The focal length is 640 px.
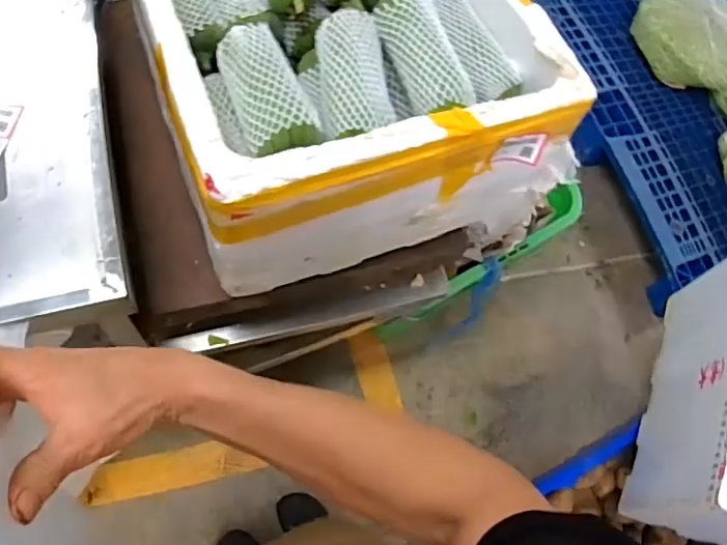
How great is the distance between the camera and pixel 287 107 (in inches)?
26.40

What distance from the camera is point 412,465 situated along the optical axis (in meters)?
0.352

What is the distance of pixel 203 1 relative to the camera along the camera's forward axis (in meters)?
0.816

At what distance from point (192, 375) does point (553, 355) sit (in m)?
1.300

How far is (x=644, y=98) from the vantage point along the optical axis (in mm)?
1706

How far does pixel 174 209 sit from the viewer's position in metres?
0.876

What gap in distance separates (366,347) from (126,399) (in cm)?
115.6

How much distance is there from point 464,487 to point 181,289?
1.845 feet

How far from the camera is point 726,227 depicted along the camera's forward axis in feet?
5.171

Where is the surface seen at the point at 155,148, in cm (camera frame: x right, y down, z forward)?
(-31.0, -18.5, 90.7)

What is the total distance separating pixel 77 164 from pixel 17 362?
41.2cm

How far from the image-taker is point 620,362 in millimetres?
1541

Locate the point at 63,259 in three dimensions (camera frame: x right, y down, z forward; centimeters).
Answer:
(-30.3, -1.2, 59.9)

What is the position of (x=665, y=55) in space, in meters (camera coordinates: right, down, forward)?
(0.910, -0.631, 1.671)

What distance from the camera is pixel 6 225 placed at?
24.37 inches

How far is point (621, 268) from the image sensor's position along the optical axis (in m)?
1.637
